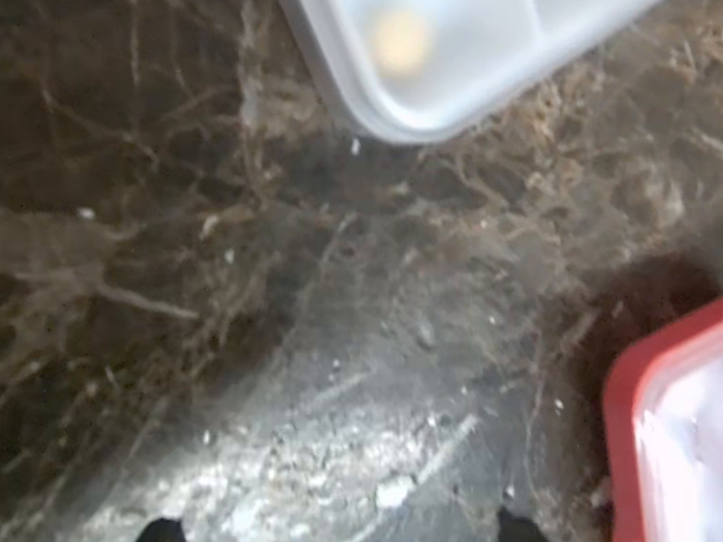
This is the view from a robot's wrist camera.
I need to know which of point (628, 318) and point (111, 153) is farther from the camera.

Point (628, 318)

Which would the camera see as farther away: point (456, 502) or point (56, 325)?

Point (456, 502)

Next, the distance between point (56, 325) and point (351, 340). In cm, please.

5.4 centimeters

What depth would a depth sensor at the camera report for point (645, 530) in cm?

15.3 centimeters

